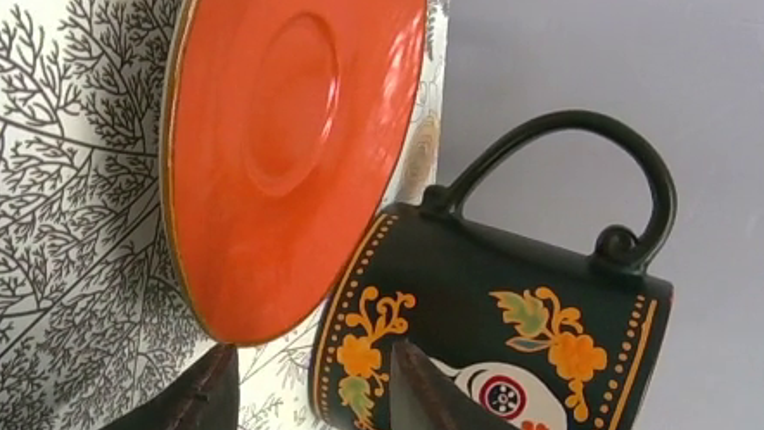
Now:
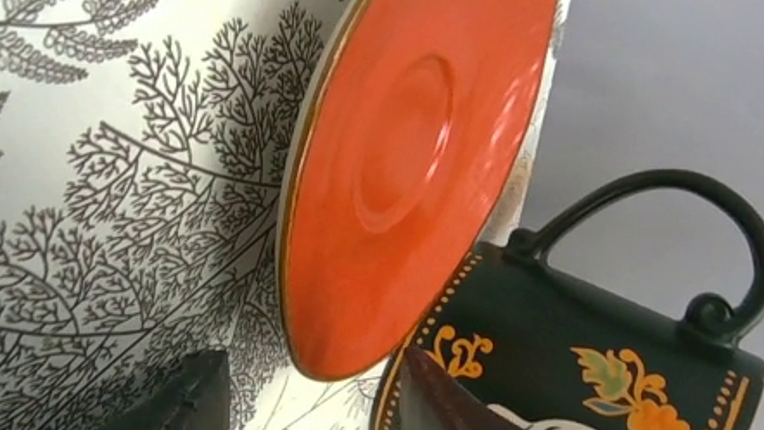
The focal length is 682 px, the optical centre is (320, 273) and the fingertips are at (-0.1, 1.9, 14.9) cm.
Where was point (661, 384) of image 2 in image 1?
[576, 316]
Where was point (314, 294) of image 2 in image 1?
[215, 263]
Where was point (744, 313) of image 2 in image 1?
[647, 240]
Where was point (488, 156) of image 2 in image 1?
[383, 112]
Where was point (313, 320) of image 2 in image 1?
[218, 289]
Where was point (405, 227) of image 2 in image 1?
[307, 188]
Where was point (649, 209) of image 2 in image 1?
[552, 152]
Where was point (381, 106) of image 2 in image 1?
[257, 65]
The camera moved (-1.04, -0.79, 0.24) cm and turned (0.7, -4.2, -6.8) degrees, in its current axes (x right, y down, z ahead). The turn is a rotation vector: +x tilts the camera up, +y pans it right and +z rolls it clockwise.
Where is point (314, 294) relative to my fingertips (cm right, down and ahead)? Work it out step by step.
Match in image 1: (215, 263)
Lens distortion: small
With the camera's turn undone = (215, 263) rotated by (-0.7, 4.2, 6.8) degrees = (267, 262)
Disparity in x = 267 - 314 = -47 px
Pixels from centre = 267 - 320 = -53 px
Depth = (focal length × move right - pixels from centre × move ahead) / disparity = (682 × (-1.04) - (-53) × 0.24) / (-47) = (-709.28 - (-12.72)) / (-47) = -696.56 / (-47) = 14.8 cm
Right of the camera = (x - centre x) × depth / focal length = (314 - 320) × 14.8 / 682 = -0.1 cm
Down from the camera = (y - centre y) × depth / focal length = (294 - 273) × 14.8 / 682 = 0.5 cm
Offset = (right, down, depth) - fingertips = (-0.1, 0.5, 14.8) - (-0.1, 1.9, 14.9) = (0.0, -1.4, -0.1) cm
Would the fingertips close on that exact spot? maybe
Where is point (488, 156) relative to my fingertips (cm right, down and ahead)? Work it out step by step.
Match in image 1: (383, 112)
Lens distortion: small
With the camera's turn undone = (383, 112) rotated by (-0.7, 4.2, 6.8) degrees = (452, 131)
Disparity in x = 452 - 488 = -36 px
Pixels from centre = 452 - 320 = 132 px
Depth = (focal length × move right - pixels from centre × move ahead) / disparity = (682 × (-1.04) - 132 × 0.24) / (-36) = (-709.28 - 31.68) / (-36) = -740.96 / (-36) = 20.6 cm
Right of the camera = (x - centre x) × depth / focal length = (488 - 320) × 20.6 / 682 = 5.1 cm
Down from the camera = (y - centre y) × depth / focal length = (156 - 273) × 20.6 / 682 = -3.5 cm
Offset = (right, down, depth) - fingertips = (5.1, -3.5, 20.6) - (-0.1, 1.9, 14.9) = (5.2, -5.4, 5.7) cm
Would the fingertips close on that exact spot? no
